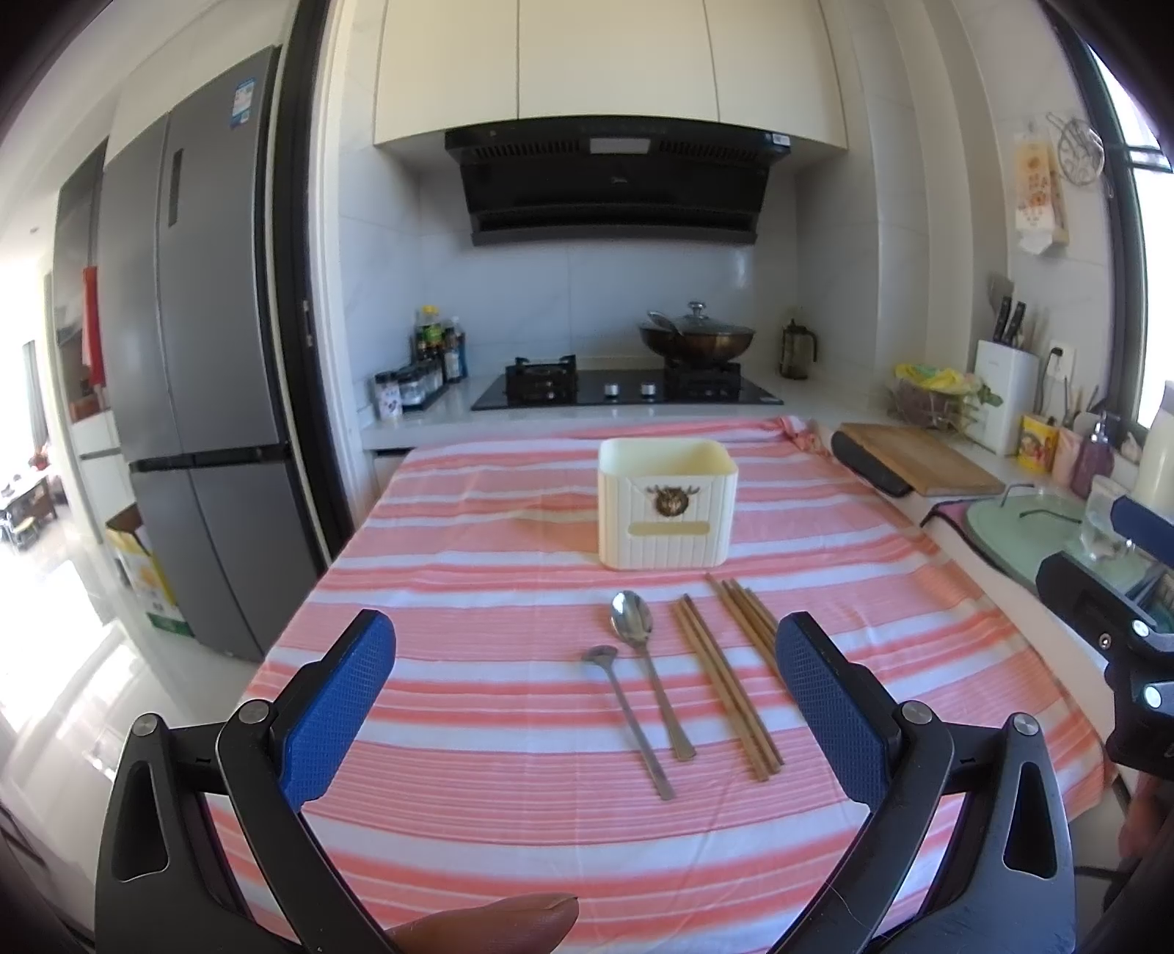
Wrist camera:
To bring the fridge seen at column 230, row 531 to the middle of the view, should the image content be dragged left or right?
right
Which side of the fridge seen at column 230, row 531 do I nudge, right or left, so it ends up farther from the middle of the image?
right
